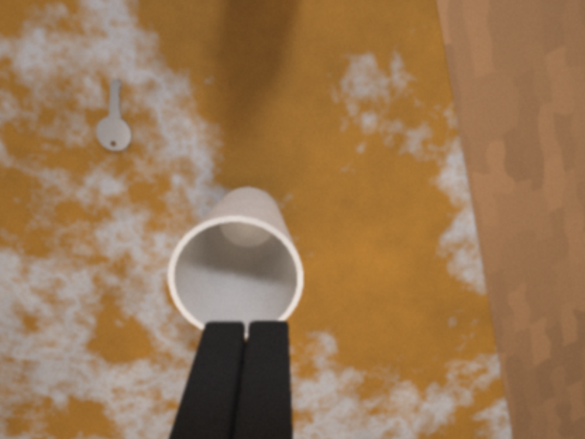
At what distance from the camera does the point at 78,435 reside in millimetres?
382

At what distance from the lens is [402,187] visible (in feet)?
1.07

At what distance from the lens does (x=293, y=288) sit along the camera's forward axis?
0.764ft

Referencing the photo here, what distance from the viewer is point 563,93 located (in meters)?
0.96

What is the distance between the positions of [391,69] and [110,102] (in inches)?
7.75

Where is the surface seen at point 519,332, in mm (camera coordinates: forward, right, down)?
(1147, 622, 309)

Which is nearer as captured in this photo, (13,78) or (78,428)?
(13,78)

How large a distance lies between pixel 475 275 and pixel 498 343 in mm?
951

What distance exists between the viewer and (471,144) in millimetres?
986

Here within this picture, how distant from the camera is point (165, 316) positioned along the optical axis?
35.0 centimetres

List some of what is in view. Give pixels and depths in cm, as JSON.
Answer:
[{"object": "key", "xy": [114, 123], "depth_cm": 29.9}, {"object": "cup", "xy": [237, 263], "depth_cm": 30.4}]

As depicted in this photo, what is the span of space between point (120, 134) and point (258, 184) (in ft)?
0.34

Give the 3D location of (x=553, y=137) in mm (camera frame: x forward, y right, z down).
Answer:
(989, 613, -192)

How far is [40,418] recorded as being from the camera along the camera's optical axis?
374mm

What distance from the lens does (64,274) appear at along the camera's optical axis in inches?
13.18

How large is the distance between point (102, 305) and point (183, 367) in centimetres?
8.7
